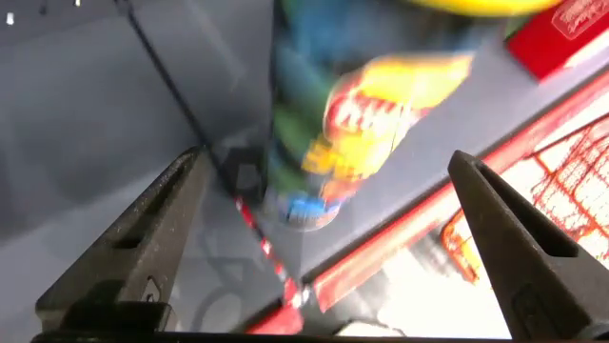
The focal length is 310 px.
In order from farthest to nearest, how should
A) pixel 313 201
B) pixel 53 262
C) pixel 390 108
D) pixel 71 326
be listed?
pixel 53 262 > pixel 313 201 > pixel 390 108 > pixel 71 326

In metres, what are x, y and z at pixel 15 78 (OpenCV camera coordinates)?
(-0.225, -0.078, 0.254)

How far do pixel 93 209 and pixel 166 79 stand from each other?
12.1cm

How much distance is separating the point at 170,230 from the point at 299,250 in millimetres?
153

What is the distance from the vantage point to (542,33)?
1.091ft

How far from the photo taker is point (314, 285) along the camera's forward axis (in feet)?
0.775

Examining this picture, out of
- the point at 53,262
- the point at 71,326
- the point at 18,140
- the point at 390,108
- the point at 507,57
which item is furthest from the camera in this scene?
the point at 507,57

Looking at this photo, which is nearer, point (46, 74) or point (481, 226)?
point (481, 226)

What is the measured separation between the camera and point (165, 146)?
0.252 m

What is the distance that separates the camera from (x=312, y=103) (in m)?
0.110

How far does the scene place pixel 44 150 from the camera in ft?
0.774

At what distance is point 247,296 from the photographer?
0.221m

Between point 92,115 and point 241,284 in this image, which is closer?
point 241,284

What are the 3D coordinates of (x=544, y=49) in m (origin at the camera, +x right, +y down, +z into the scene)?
(0.259, -0.137, 0.339)

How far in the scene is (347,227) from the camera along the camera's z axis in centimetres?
25.6

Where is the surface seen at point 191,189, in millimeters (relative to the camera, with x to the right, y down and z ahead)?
(-40, 4, 116)

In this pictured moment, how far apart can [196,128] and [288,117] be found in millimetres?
158

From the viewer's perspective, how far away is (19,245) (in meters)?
0.210

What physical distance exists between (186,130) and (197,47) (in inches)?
3.41

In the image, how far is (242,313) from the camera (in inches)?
8.54

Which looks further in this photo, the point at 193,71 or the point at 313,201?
the point at 193,71

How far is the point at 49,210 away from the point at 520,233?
0.268 metres
